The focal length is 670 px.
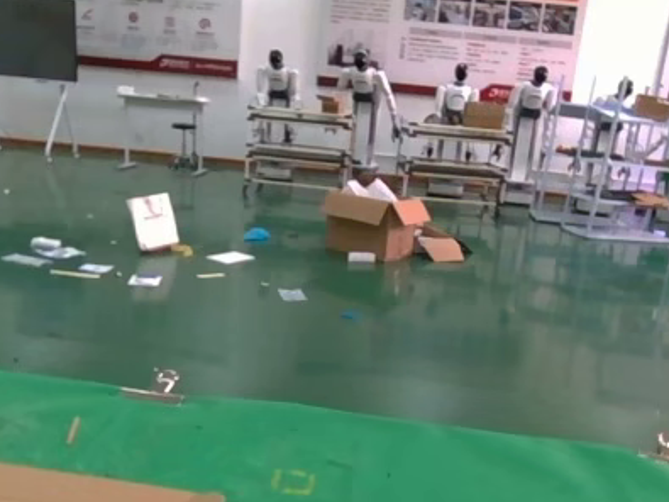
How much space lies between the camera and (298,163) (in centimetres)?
566.3

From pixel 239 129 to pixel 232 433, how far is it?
5288 millimetres

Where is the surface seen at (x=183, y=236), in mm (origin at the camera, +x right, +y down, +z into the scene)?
(-950, -85, 4250)

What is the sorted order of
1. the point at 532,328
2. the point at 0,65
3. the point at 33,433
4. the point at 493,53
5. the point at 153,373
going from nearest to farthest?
1. the point at 33,433
2. the point at 153,373
3. the point at 532,328
4. the point at 493,53
5. the point at 0,65

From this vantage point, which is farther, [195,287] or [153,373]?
[195,287]

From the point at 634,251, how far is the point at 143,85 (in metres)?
4.134

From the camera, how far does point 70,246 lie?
3855mm

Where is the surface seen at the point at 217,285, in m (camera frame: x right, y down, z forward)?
(-0.613, 0.187, 3.513)

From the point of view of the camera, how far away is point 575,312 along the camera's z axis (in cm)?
337.7

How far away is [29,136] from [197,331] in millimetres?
3903

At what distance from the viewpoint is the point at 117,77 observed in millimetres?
5765

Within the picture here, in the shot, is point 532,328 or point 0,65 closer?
point 532,328

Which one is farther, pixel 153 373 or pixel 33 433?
pixel 153 373

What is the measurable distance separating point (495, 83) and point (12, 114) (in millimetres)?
4078

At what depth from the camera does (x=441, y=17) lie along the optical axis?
5.292 m

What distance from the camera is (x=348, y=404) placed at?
2355 mm

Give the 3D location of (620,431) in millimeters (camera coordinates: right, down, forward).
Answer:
(976, 614, 2182)

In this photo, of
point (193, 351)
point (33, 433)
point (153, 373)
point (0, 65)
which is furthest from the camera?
point (0, 65)

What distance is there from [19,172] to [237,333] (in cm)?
333.0

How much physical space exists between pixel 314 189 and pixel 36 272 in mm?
2692

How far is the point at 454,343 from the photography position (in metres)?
2.936

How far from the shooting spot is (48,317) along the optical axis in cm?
287.5

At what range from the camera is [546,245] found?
4608 millimetres
